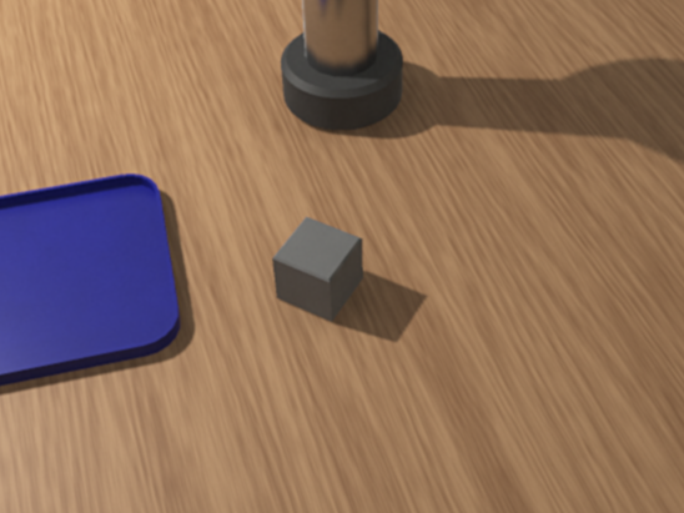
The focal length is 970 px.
**Looking at this photo, what's the depth of the spot at pixel [33, 227], in centimetres?**
Looks like 59.7cm.

**distance camera the tray at [59, 281]
Measure in centimetres.**
Somewhere near 56.7cm.

**What's the 3D distance the spot at pixel [33, 227] to the cube at [318, 268], in centimetres?**
Around 19.3cm.

**What's the distance from my viewpoint to the cube at [318, 268], in centimetres?**
It's about 52.4cm away.

**Find the distance between the spot at pixel [285, 368] and the camera. Measure in centimetres.**
Its depth is about 52.6cm.

**What depth does the camera see the spot at pixel [64, 254] at, in centimetres?**
Approximately 58.2cm.

